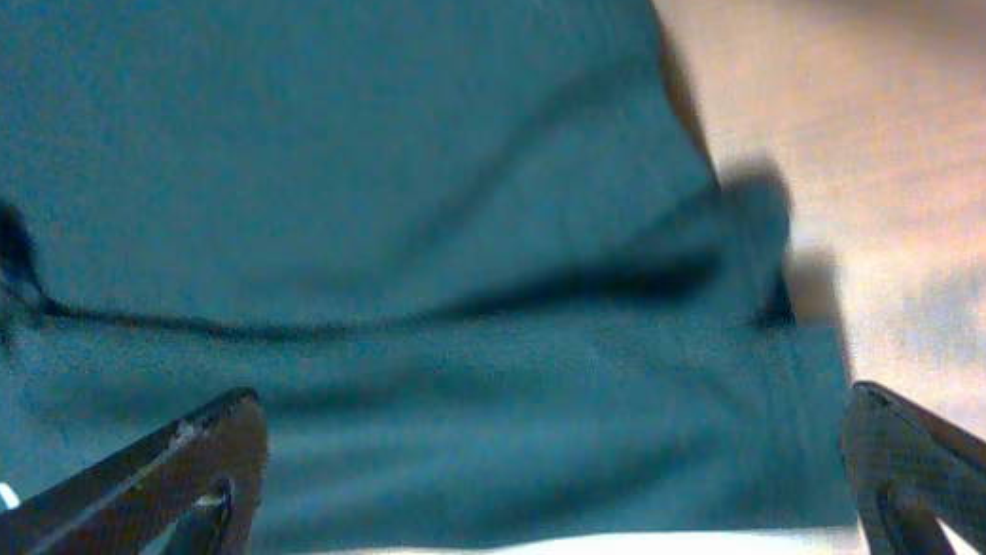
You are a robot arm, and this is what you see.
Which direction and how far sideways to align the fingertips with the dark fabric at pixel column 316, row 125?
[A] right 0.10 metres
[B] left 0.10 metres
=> B
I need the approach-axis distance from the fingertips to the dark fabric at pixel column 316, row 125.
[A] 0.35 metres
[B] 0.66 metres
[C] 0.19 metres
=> C
